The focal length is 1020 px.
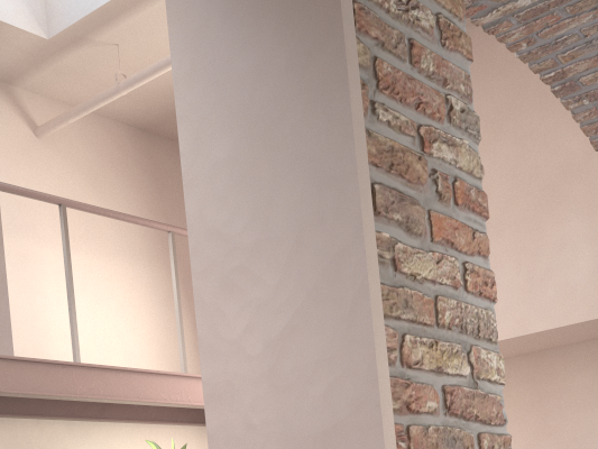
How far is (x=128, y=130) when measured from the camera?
26.3 feet

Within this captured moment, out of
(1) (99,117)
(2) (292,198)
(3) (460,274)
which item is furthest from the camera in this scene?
(1) (99,117)

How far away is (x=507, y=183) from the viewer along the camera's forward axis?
674 centimetres

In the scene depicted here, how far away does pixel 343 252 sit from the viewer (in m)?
1.71

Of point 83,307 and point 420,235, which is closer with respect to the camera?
point 420,235

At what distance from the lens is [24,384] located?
5.57 meters

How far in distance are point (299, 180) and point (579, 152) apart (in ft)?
16.4

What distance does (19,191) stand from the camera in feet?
19.6

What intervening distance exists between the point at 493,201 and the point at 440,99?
4.87 meters

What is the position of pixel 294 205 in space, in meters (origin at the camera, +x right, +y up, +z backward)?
(-0.01, 0.03, -1.79)

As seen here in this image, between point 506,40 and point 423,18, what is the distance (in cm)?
131

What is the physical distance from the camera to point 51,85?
730 cm

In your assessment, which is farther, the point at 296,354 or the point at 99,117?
the point at 99,117

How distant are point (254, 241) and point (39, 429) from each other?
4992 mm

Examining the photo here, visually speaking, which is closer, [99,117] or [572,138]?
[572,138]

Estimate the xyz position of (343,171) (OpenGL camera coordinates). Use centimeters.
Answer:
(7, 8, -174)

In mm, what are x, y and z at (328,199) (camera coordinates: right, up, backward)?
(48, 38, -1751)

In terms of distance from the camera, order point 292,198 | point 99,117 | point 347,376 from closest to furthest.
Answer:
point 347,376 → point 292,198 → point 99,117

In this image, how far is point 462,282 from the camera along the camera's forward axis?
194cm

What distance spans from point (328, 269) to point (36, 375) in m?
4.27

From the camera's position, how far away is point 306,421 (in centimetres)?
170

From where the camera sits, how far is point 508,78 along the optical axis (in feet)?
22.6

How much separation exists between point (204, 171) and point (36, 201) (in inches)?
212
